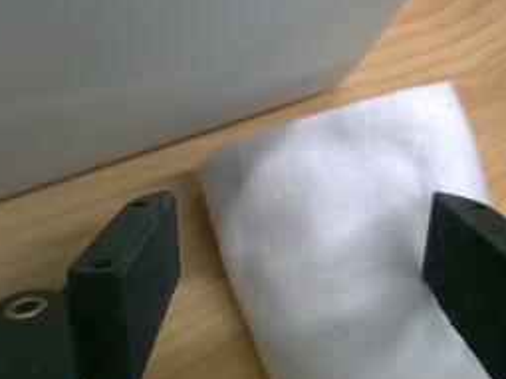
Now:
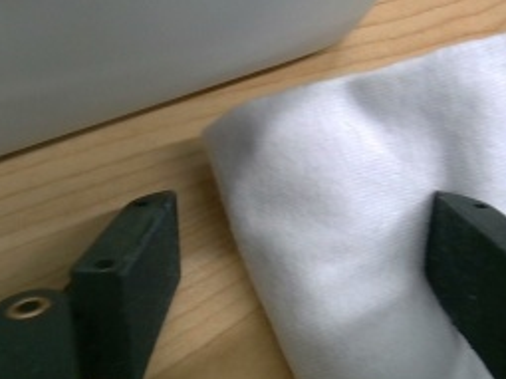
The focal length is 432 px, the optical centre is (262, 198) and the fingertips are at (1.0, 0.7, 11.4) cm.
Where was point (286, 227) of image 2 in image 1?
[266, 248]
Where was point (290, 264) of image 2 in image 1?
[270, 281]
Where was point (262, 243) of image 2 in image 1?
[248, 261]
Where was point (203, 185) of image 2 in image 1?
[198, 215]
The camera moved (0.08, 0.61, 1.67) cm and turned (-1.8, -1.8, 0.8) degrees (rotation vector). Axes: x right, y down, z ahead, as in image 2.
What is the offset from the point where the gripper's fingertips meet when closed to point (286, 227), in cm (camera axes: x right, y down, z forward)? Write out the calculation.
Match in image 1: (266, 248)
Lens distortion: small
Without the rotation = (266, 248) rotated by (1.8, 1.8, -0.8) degrees = (280, 234)
Disparity in y = 234 − 227 = 7 px, too small to triangulate
Depth ≈ 12.0 cm
Right of the camera = (x − centre x) × depth ÷ focal length = (286 − 262) × 12.0 ÷ 432 = 0.7 cm
Down from the camera = (y − centre y) × depth ÷ focal length = (227 − 198) × 12.0 ÷ 432 = 0.8 cm
From the fingertips = (right, down, depth) − fingertips = (0.7, 0.8, 12.0) − (1.0, 0.7, 11.4) = (-0.3, 0.1, 0.6) cm
Would the fingertips close on that exact spot? maybe
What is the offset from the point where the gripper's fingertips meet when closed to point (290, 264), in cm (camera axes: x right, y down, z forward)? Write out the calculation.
Match in image 1: (270, 281)
Lens distortion: small
Without the rotation = (270, 281) rotated by (1.8, 1.8, -0.8) degrees = (285, 267)
Disparity in x = 285 − 290 = -5 px, too small to triangulate
Depth ≈ 11.0 cm
Right of the camera = (x − centre x) × depth ÷ focal length = (290 − 262) × 11.0 ÷ 432 = 0.7 cm
Down from the camera = (y − centre y) × depth ÷ focal length = (264 − 198) × 11.0 ÷ 432 = 1.7 cm
From the fingertips = (right, down, depth) − fingertips = (0.7, 1.7, 11.0) − (1.0, 0.7, 11.4) = (-0.3, 1.0, -0.4) cm
Would the fingertips close on that exact spot? yes
